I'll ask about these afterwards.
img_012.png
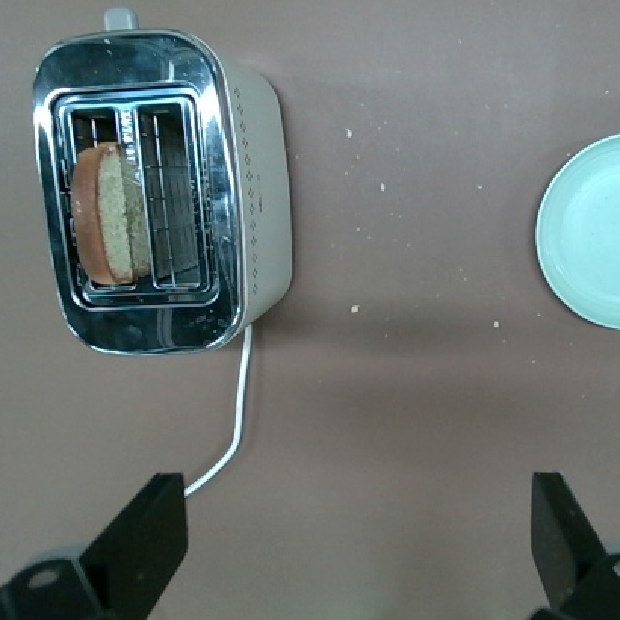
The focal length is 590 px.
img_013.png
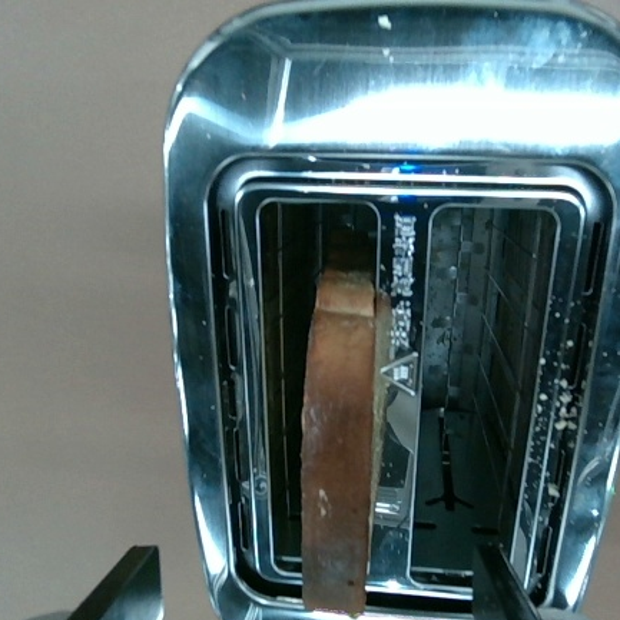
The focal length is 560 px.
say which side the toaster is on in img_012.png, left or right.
left
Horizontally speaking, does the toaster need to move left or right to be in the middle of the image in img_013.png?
left
